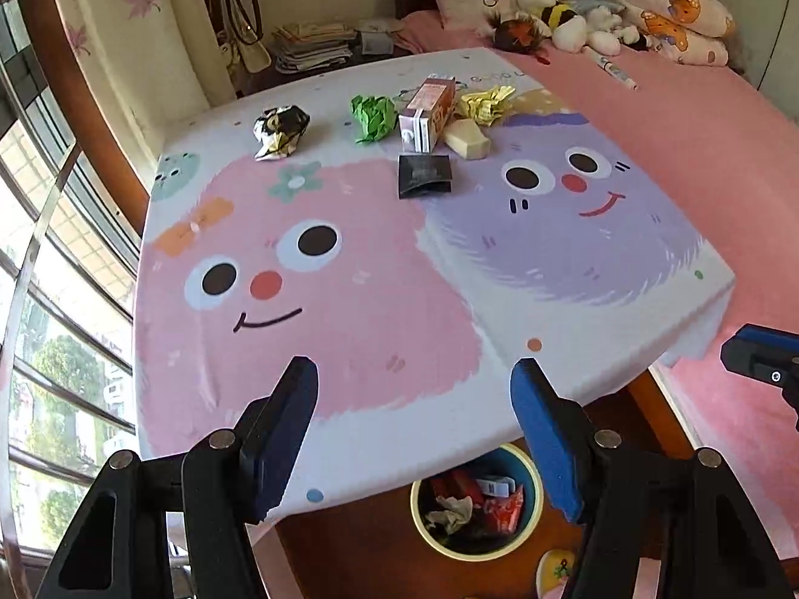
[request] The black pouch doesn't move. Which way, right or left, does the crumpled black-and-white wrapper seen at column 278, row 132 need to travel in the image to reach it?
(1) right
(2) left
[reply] (1) right
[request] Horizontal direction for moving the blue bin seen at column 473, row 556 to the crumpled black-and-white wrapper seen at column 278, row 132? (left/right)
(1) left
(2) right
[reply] (1) left
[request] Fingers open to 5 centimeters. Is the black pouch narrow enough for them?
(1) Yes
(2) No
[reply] (2) No
